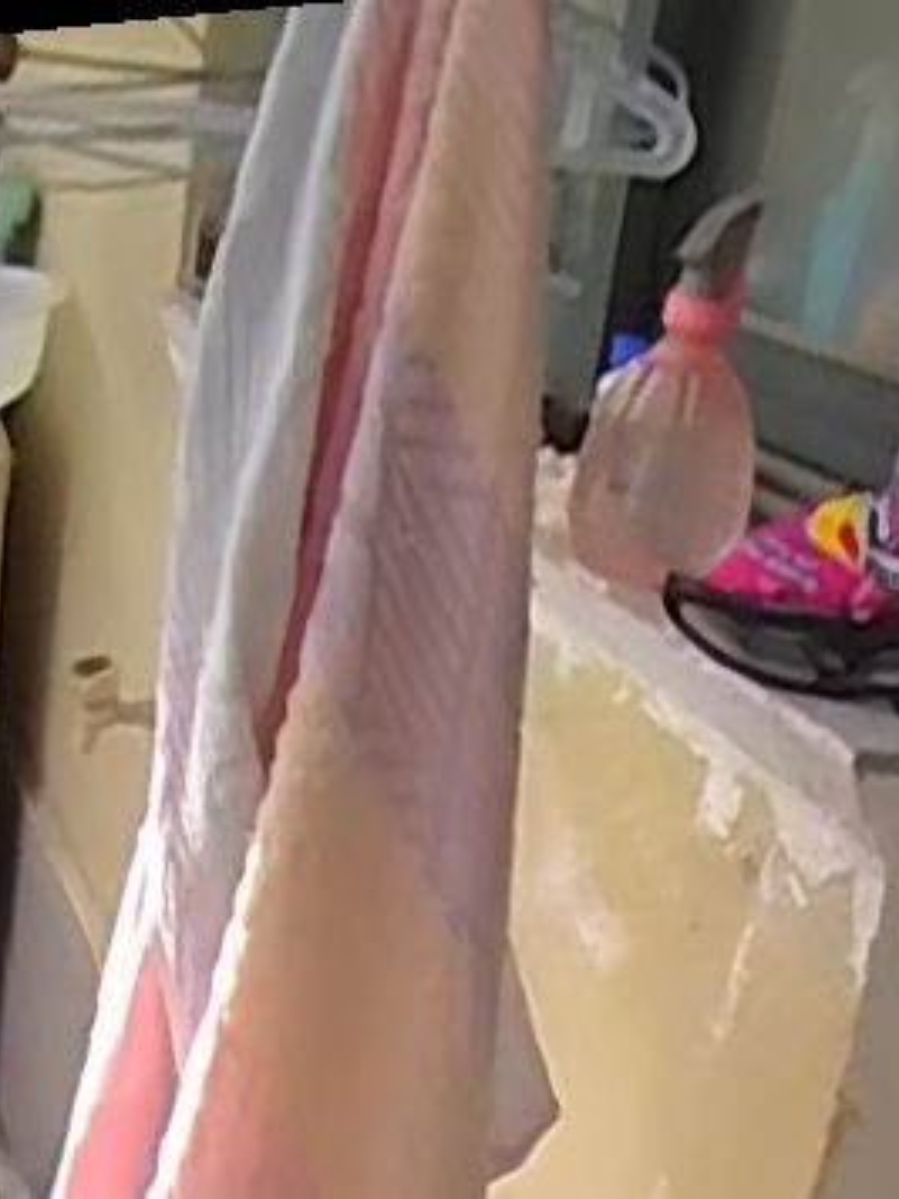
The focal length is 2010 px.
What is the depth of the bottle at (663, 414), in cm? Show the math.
Edge pixels: (727, 198), (649, 592)
Real size ≈ 20.9 cm
Size in the image = √((727 - 649)² + (592 - 198)²) = 402 px
Depth = focal length · real size / size in the image = 2010 · 20.9 / 402 = 104.5 cm
